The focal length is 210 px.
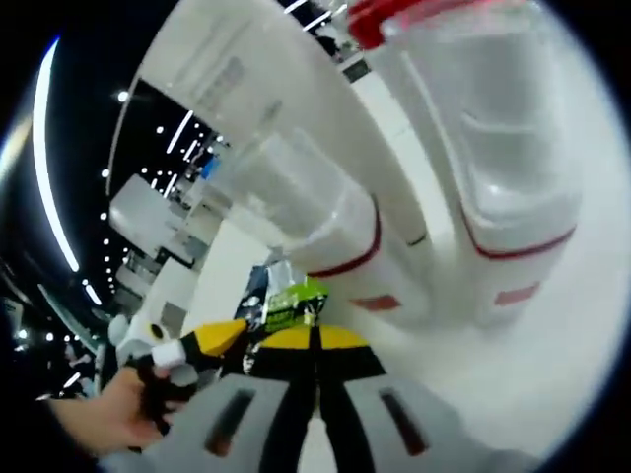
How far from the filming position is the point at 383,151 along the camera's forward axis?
6.4 cm

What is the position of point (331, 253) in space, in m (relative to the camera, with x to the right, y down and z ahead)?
(0.003, 0.004, 0.047)

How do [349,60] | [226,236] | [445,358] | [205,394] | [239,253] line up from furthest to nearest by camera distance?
[349,60]
[226,236]
[239,253]
[445,358]
[205,394]

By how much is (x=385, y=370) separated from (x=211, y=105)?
0.145 meters

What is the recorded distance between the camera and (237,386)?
0.167 ft

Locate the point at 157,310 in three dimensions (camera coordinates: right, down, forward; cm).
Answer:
(-133.0, 64.0, 125.2)

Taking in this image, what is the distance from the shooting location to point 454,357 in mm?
72

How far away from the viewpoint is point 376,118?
11.10 inches

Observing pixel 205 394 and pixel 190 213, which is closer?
pixel 205 394

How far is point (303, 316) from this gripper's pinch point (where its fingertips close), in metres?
0.027

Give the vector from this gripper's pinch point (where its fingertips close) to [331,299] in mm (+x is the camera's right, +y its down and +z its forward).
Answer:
(0, -6, 23)

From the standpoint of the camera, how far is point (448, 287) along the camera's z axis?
97 mm

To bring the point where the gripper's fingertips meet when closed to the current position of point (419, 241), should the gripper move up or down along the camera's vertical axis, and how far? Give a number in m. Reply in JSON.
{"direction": "up", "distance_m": 0.052}

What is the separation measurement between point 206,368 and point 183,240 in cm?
425.2

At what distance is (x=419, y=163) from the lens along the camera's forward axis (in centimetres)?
16.5

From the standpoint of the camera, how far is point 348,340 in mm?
91

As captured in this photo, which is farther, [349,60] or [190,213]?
[190,213]

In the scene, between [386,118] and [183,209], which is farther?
[183,209]

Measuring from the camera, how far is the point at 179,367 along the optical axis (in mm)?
115

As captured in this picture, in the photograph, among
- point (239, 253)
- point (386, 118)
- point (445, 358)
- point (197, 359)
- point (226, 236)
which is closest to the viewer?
point (445, 358)

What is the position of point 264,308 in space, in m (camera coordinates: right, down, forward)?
(-0.044, 0.063, 0.161)

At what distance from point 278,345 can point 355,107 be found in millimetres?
102

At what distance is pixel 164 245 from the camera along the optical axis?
11.099 feet

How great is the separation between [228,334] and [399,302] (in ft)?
0.416

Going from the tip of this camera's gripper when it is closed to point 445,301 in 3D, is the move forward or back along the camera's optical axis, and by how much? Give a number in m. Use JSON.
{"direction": "back", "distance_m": 0.034}

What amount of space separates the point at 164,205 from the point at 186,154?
1564mm

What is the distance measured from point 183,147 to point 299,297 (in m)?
5.618
